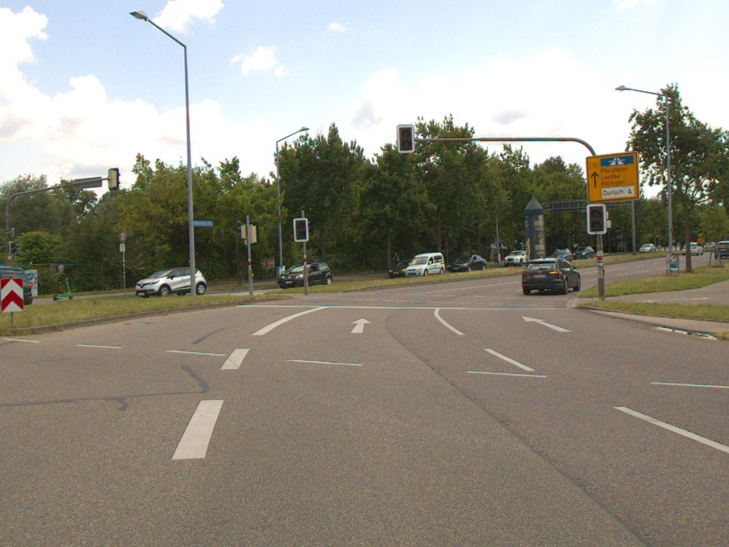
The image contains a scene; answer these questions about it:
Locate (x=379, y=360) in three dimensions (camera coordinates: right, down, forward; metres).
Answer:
(0.22, 1.25, 13.18)

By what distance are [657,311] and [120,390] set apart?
14276 mm

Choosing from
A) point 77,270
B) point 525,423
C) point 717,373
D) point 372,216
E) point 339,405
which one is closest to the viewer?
point 525,423

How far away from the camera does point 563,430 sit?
300 inches

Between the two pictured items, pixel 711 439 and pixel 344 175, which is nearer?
pixel 711 439

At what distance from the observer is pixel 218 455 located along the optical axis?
686 centimetres

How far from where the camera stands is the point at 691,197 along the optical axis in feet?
168

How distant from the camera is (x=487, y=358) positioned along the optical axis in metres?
13.1

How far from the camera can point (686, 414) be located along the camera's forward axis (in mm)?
8178

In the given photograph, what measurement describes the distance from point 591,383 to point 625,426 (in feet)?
8.47

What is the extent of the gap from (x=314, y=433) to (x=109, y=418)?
2.30 m

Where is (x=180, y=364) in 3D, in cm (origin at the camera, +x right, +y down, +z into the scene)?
(-279, 132, 1325)

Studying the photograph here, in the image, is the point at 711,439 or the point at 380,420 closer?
the point at 711,439

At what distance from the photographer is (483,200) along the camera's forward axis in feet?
252

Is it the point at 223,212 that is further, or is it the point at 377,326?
the point at 223,212

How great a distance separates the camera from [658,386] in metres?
9.83

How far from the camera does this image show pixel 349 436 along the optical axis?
7.39 m

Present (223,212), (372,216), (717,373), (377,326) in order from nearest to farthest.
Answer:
(717,373) → (377,326) → (223,212) → (372,216)

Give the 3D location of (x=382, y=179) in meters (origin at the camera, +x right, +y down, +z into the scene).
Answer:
(1.52, -7.36, 71.19)

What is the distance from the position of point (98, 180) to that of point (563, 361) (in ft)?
109

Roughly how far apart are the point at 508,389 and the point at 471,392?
425 millimetres

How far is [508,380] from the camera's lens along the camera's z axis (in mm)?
10580

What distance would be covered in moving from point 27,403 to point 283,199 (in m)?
47.1
